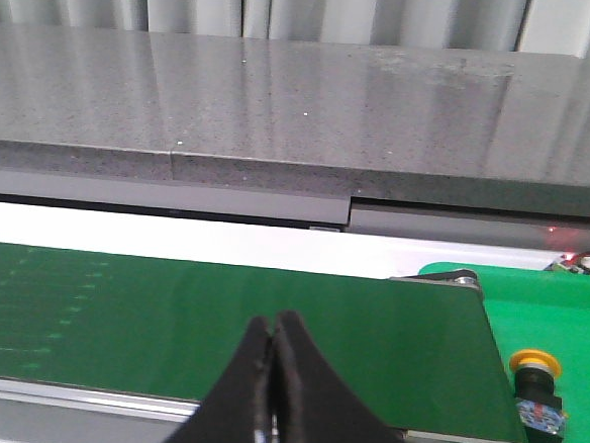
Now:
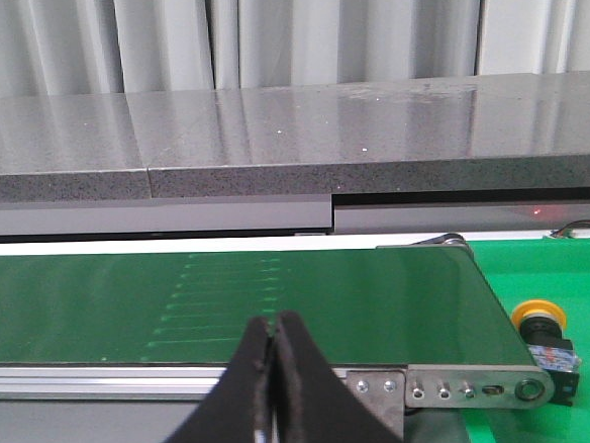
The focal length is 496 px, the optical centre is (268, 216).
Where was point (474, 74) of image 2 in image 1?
[515, 47]
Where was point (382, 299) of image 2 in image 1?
[390, 345]
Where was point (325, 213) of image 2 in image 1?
[342, 211]
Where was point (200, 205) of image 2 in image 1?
[220, 191]
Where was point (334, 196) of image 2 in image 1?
[354, 198]
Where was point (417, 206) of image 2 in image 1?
[435, 215]
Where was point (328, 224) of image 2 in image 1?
[344, 221]
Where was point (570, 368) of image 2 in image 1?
[555, 429]
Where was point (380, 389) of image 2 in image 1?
out of view
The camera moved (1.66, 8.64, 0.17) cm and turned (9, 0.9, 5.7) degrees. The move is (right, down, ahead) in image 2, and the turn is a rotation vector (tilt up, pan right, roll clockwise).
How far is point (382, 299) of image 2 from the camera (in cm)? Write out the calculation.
Same point in image 1: (390, 345)
Lens distortion: small
Without the rotation = (390, 345) rotated by (-9, -0.9, -5.7) degrees = (405, 418)
Shift in y = 418 - 299 = 119 px
Pixels from centre = 418 - 216 = 202 px
Depth = (focal length * move down - pixels from centre * move ahead) / shift = (496 * 8.64 - 202 * 0.17) / 119 = (4285.44 - 34.34) / 119 = 4251.1 / 119 = 35.7 cm
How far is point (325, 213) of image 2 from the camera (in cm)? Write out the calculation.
Same point in image 1: (342, 211)
Lens distortion: small
Without the rotation = (342, 211) rotated by (-9, -0.9, -5.7) degrees = (338, 282)
Shift in y = 282 - 213 = 69 px
Pixels from centre = 282 - 216 = 66 px
Depth = (focal length * move down - pixels from centre * move ahead) / shift = (496 * 8.64 - 66 * 0.17) / 69 = (4285.44 - 11.22) / 69 = 4274.22 / 69 = 61.9 cm
